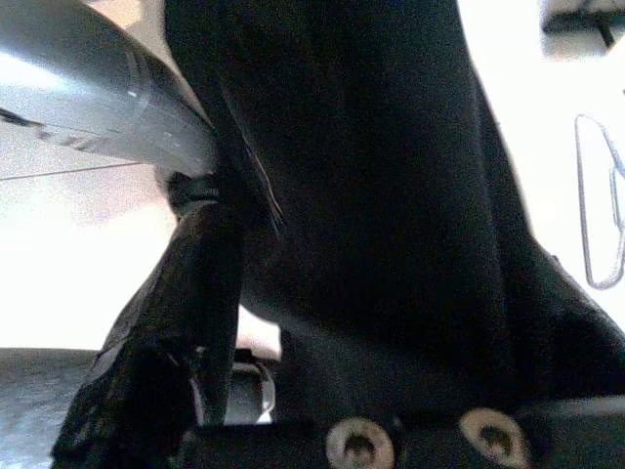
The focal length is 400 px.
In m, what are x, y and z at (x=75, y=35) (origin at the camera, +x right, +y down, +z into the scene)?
(-0.155, -0.127, 0.255)

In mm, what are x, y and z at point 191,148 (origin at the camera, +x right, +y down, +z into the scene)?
(-119, -80, 385)

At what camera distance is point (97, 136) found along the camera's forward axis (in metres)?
0.305

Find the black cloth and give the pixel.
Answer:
(372, 176)

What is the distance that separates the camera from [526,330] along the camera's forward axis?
0.209 feet

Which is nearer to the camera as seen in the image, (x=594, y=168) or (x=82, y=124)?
(x=82, y=124)

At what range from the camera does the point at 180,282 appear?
67 mm

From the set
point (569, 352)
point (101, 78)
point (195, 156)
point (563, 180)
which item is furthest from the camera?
point (563, 180)

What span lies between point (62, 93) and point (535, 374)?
0.997 ft

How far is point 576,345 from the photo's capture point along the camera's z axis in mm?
61

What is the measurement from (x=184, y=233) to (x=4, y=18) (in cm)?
23.5

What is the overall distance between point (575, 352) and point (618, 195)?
93.8cm

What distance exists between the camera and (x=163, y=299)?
0.212ft

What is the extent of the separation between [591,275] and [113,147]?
82.5 centimetres

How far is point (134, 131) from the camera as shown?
32.0cm

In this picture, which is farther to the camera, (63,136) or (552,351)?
(63,136)

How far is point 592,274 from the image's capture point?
73.9 centimetres

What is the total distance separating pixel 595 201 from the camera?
79.0cm
